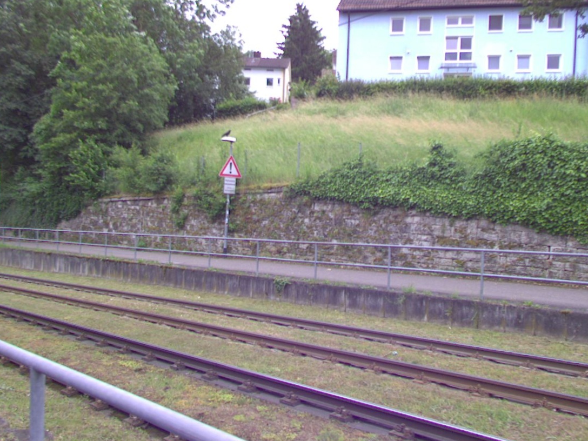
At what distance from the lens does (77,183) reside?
87.4 feet

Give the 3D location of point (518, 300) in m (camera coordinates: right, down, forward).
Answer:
(4.06, 1.40, 9.64)

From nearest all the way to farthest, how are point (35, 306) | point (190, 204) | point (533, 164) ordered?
point (533, 164)
point (35, 306)
point (190, 204)

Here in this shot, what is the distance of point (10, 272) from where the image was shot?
2417 cm

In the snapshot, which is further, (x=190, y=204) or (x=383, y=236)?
(x=190, y=204)

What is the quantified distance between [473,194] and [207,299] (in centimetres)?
721

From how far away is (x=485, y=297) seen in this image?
31.2 ft

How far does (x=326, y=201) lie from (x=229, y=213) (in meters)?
4.30

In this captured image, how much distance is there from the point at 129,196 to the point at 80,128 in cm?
445

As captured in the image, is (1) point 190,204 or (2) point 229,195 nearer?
(2) point 229,195

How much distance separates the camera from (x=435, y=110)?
2470 centimetres

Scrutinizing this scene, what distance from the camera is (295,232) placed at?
54.8ft

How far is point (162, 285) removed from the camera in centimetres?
1628

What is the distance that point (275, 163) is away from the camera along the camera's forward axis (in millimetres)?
19281

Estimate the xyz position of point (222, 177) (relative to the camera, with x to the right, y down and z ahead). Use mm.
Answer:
(-2396, -1416, 18402)

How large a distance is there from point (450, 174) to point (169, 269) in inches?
334

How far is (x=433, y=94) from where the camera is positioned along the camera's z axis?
30.7 m

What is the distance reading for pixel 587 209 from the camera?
1081 cm

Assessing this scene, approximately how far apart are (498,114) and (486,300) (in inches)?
646

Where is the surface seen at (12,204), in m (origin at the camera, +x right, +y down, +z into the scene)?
(-16.78, -0.94, 32.86)

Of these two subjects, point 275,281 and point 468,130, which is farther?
point 468,130

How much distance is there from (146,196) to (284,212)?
8.45 metres

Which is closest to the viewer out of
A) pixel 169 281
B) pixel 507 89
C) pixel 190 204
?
pixel 169 281
